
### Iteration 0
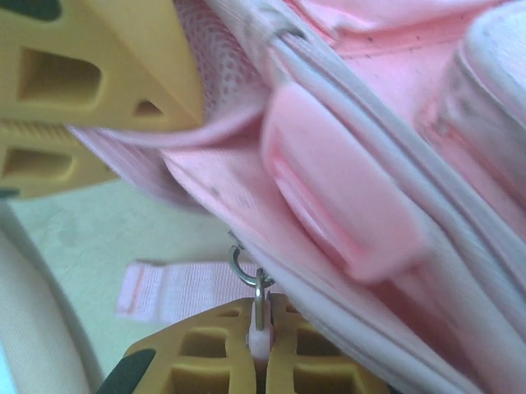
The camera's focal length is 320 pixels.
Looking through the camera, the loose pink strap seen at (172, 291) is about 157 millimeters away.

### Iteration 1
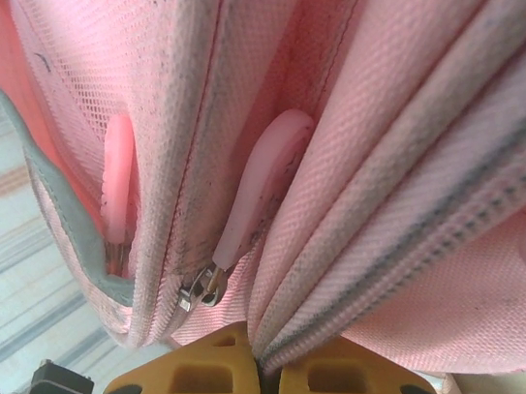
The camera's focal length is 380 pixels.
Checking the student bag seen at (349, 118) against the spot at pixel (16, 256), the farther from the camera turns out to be the spot at pixel (16, 256).

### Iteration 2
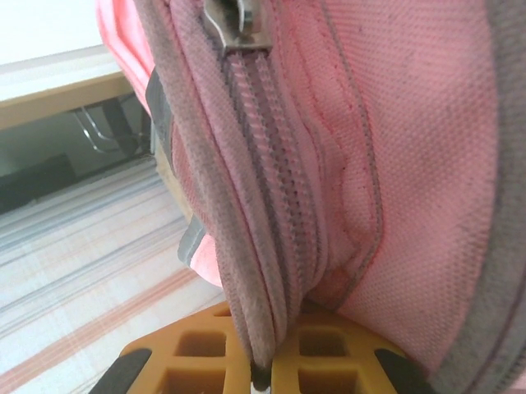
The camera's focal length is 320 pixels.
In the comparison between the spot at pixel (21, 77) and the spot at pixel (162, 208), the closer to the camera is the spot at pixel (21, 77).
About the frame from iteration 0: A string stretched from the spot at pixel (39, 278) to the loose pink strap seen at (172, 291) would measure 66 millimeters.
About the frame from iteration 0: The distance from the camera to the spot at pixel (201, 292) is 156 millimeters.

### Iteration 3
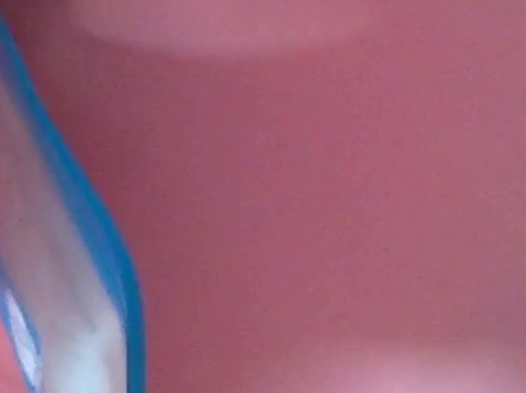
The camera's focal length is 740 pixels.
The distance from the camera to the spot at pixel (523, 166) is 135 millimeters.
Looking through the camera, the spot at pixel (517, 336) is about 144 millimeters away.

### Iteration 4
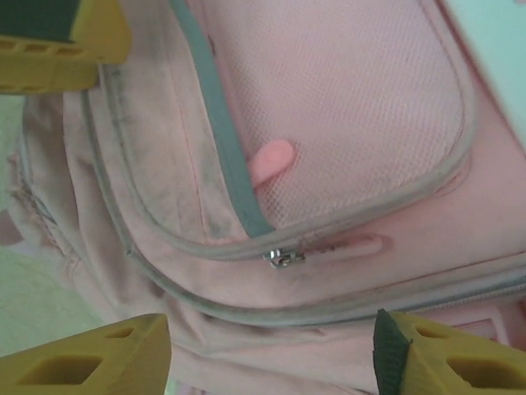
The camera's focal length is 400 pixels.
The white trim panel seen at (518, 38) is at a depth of 148 millimeters.

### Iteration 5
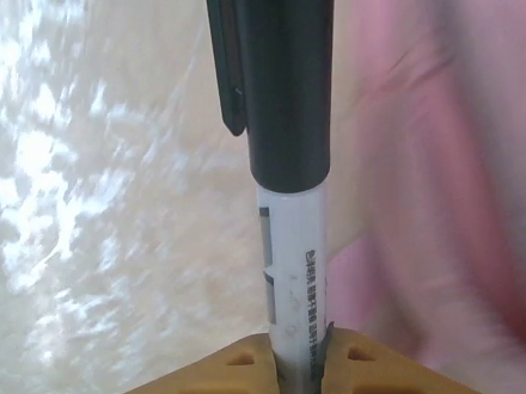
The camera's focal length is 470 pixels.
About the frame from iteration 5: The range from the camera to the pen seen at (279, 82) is 54 millimeters.
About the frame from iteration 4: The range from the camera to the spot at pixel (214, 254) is 161 millimeters.
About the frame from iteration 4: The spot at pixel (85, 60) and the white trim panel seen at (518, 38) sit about 174 millimeters from each other.
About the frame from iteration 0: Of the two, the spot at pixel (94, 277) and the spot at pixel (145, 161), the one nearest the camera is the spot at pixel (145, 161).
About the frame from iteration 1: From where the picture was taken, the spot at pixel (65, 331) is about 621 millimeters away.
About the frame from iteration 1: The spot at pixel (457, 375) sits 204 millimeters from the camera.
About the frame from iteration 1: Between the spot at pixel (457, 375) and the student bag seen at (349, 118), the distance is 211 millimeters.
